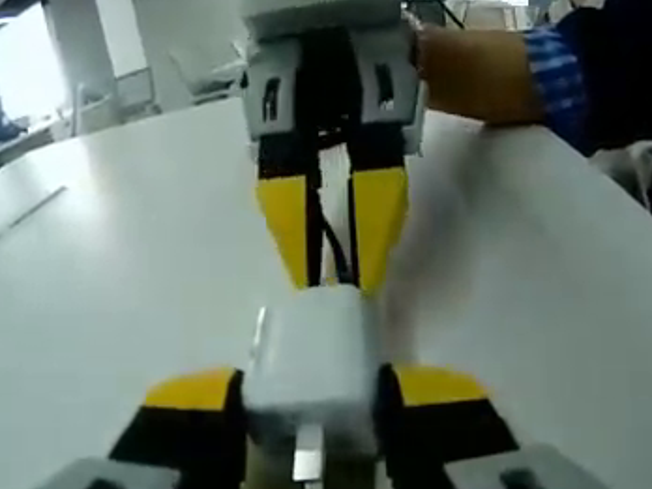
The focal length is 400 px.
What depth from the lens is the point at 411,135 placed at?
153 millimetres

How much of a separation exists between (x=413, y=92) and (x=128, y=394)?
174mm

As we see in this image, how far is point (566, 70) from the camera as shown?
266mm

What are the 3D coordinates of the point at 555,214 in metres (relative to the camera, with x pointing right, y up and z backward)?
(0.129, 0.012, -0.196)

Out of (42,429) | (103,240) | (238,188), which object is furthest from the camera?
(238,188)

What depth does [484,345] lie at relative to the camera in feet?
0.449

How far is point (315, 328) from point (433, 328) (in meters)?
0.060

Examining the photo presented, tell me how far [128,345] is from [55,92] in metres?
5.569

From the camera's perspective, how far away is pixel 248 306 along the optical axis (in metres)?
0.185

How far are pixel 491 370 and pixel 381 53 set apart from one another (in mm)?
139

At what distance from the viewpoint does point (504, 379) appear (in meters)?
0.121

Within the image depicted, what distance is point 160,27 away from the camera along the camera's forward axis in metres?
4.246

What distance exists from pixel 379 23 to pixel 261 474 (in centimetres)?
19.3

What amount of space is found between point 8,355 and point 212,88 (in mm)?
2543

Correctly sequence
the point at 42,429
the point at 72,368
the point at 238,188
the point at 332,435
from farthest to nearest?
1. the point at 238,188
2. the point at 72,368
3. the point at 42,429
4. the point at 332,435

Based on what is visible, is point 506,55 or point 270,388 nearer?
point 270,388

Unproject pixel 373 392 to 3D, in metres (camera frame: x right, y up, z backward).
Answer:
(0.012, -0.038, -0.095)

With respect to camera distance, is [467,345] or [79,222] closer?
[467,345]

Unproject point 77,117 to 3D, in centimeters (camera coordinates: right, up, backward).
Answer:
(-153.0, 73.7, -199.5)

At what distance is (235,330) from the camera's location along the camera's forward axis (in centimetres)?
17.2

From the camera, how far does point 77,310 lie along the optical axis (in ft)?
0.660

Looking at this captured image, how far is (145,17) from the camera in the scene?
13.788ft

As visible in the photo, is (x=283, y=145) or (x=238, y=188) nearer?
(x=283, y=145)
